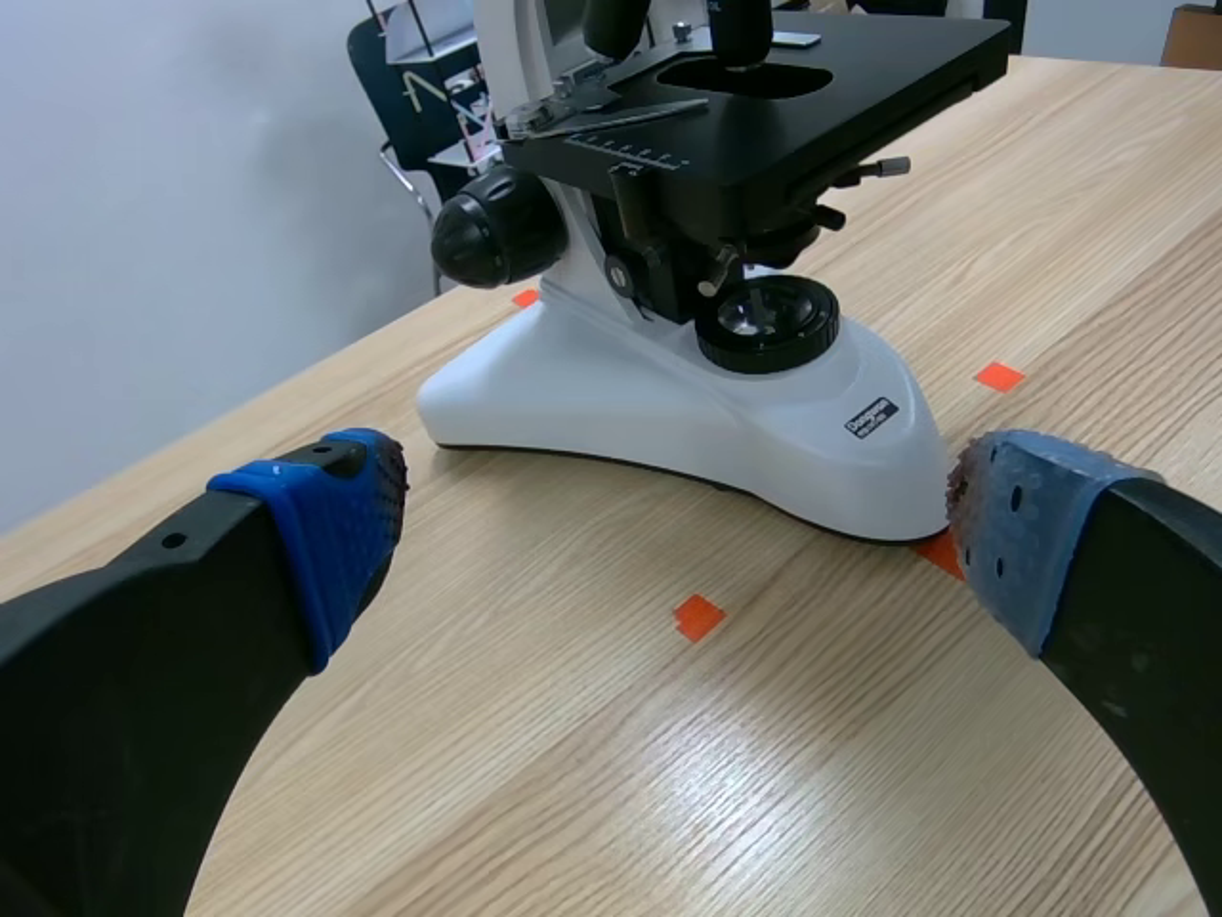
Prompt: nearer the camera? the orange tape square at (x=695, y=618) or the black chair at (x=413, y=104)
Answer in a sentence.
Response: The orange tape square is closest.

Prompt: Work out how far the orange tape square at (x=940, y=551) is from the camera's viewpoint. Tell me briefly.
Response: 13.0 in.

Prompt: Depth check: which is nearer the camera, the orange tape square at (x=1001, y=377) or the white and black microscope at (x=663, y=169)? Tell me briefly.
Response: Closer: the white and black microscope

